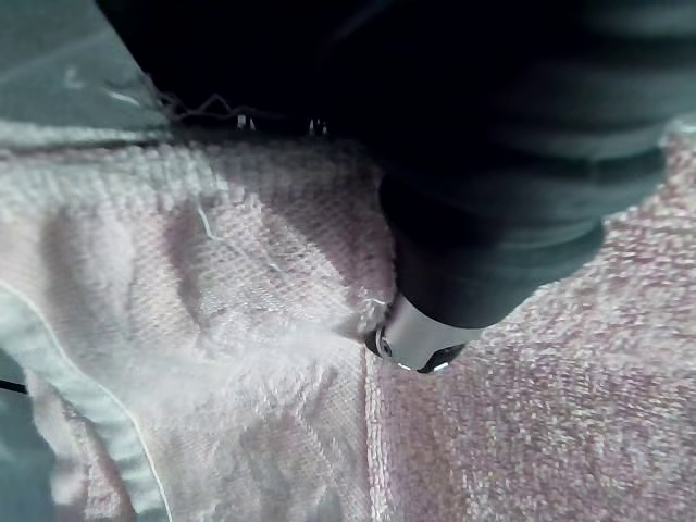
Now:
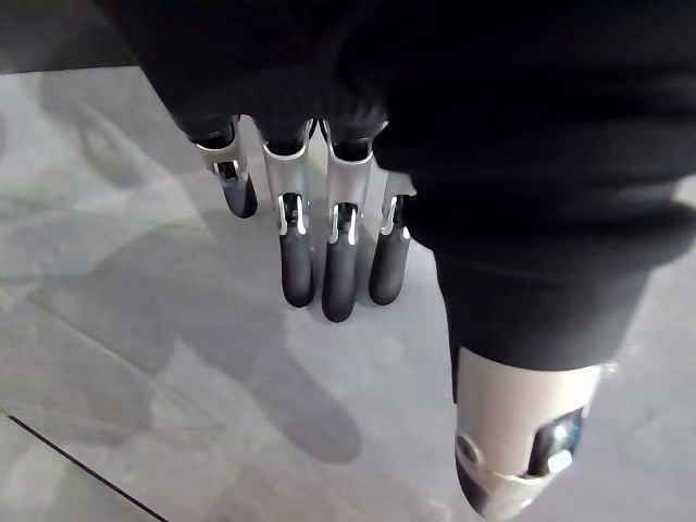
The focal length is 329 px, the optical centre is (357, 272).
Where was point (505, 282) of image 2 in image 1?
on the gripper
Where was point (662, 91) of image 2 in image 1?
on the gripper
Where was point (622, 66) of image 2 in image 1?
on the gripper
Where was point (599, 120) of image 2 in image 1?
on the gripper
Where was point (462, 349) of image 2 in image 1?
on the gripper
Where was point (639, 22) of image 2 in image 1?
on the gripper
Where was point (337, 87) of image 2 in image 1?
on the gripper
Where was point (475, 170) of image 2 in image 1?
on the gripper
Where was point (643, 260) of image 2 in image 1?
on the gripper
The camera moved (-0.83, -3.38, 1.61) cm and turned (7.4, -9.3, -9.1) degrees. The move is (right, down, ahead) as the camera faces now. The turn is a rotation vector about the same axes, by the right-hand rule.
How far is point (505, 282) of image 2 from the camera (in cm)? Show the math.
Match in image 1: it moves with the camera, so can't triangulate
Depth ≈ 6.5 cm
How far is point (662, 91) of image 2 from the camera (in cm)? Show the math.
Match in image 1: it moves with the camera, so can't triangulate
Depth ≈ 4.8 cm
